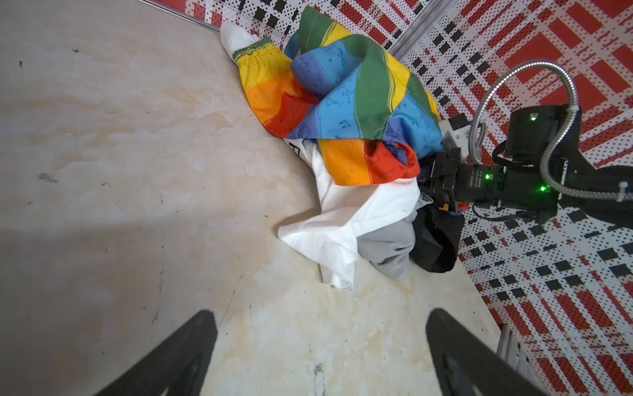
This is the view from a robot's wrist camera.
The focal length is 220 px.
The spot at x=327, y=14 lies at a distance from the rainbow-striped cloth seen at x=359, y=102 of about 0.35 m.
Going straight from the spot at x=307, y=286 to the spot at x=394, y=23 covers 0.66 m.
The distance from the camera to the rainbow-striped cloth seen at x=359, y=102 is 0.29 m.
